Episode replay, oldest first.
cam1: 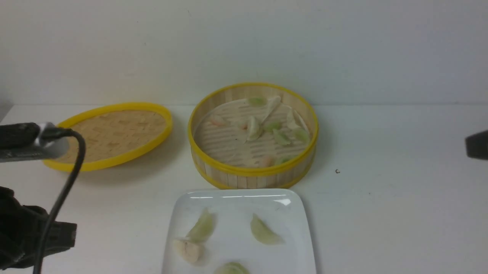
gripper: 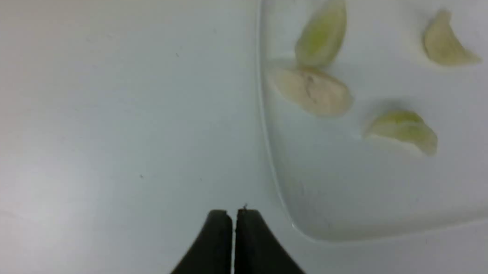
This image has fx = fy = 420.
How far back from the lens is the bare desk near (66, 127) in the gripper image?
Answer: 11.2 in
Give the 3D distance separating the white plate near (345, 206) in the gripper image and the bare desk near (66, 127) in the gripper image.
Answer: 8.4 in
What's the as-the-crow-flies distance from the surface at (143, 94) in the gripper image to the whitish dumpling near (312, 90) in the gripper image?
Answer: 4.8 in
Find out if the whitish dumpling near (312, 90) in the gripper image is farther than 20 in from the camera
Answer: nope
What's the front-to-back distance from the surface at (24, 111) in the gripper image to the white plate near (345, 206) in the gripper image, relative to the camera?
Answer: 1.9 in
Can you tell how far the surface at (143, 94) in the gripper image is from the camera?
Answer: 11.8 in
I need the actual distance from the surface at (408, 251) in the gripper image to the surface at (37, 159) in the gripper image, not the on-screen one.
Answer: 11.3 in
